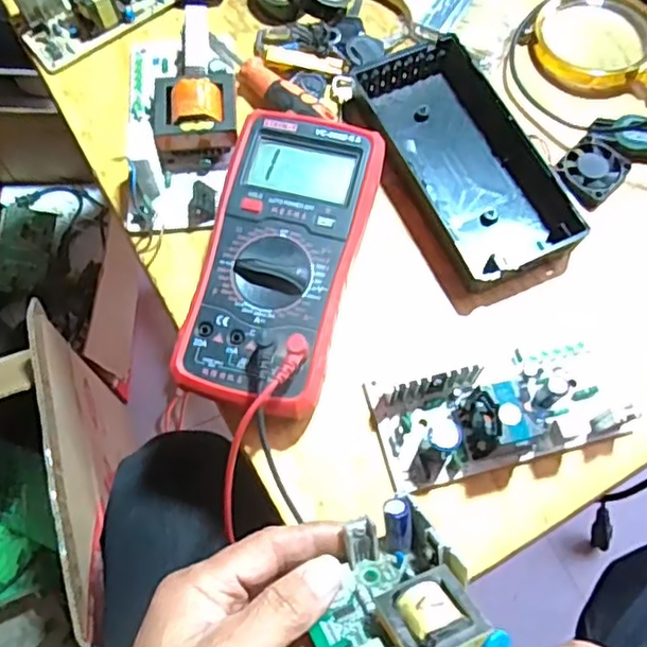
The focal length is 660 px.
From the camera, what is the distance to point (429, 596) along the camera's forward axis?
27.2cm

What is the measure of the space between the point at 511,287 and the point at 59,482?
401 mm

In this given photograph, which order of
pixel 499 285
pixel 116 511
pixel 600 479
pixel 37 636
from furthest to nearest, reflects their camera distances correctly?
1. pixel 37 636
2. pixel 116 511
3. pixel 499 285
4. pixel 600 479

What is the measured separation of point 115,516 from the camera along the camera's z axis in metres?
0.468

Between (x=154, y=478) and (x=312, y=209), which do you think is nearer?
(x=312, y=209)

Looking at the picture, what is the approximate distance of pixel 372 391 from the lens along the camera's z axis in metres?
0.396

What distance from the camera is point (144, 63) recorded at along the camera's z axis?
1.611 ft

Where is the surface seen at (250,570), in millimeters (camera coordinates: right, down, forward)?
(-33, 113, 302)

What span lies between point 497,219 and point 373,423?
0.162m

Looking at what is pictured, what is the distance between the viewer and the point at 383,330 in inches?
16.31

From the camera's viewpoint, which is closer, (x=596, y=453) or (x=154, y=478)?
(x=596, y=453)

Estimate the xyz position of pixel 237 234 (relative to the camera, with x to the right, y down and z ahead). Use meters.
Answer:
(-0.051, -0.053, 0.390)

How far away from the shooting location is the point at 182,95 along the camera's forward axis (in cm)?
44.1

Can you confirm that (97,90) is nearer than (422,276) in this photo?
No

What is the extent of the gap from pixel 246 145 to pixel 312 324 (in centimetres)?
12.4

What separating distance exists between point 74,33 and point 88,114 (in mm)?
76

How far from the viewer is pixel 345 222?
39.0 centimetres

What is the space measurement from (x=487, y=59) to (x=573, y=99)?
0.068 metres

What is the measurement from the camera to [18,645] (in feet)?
2.261

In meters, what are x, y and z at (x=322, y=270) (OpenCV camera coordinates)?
(0.000, -0.031, 0.383)

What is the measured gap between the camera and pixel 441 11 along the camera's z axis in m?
0.494

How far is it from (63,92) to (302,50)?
0.182 meters

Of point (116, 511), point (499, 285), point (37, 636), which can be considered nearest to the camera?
point (499, 285)
